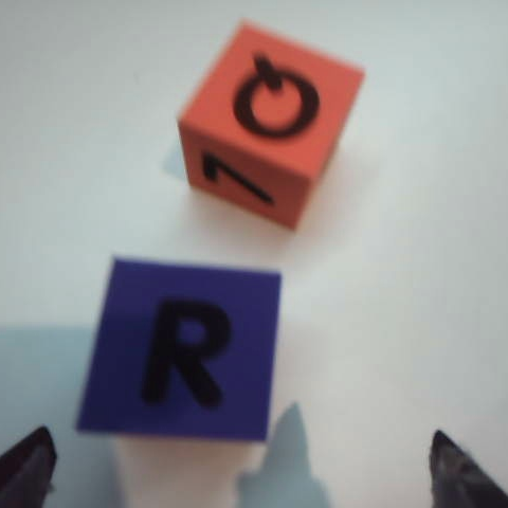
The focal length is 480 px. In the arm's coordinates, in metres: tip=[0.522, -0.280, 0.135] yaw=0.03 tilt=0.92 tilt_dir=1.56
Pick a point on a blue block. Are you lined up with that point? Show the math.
Blue block: at (182, 362)
Going straight down, the gripper lands at: (242, 451)
Error right in the picture ≈ -0.018 m
Error up in the picture ≈ 0.023 m
Picture right, in the arm's axes = (cos(yaw), sin(yaw)) = (cos(0.03), sin(0.03)) = (1.000, 0.030)
Picture up, in the arm's axes = (-sin(yaw), cos(yaw)) = (-0.030, 1.000)
Move = error right · picture right + error up · picture up = -0.018 · (1.000, 0.030) + 0.023 · (-0.030, 1.000) = (-0.019, 0.022) m
Target = tip + move = (0.522, -0.280) + (-0.019, 0.022) = (0.503, -0.258) m
Length of the move = √((-0.019)² + 0.022²) = 0.029 m
Lined up (within 0.02 m)? 0.029 ≥ 0.02, so no
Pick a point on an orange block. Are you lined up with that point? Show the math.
Orange block: at (261, 124)
Going straight down, the gripper lands at: (242, 451)
Error right in the picture ≈ 0.000 m
Error up in the picture ≈ 0.103 m
Picture right, in the arm's axes = (cos(yaw), sin(yaw)) = (cos(0.03), sin(0.03)) = (1.000, 0.030)
Picture up, in the arm's axes = (-sin(yaw), cos(yaw)) = (-0.030, 1.000)
Move = error right · picture right + error up · picture up = 0.000 · (1.000, 0.030) + 0.103 · (-0.030, 1.000) = (-0.003, 0.103) m
Target = tip + move = (0.522, -0.280) + (-0.003, 0.103) = (0.519, -0.177) m
Length of the move = √((-0.003)² + 0.103²) = 0.103 m
Lined up (within 0.02 m)? 0.103 ≥ 0.02, so no
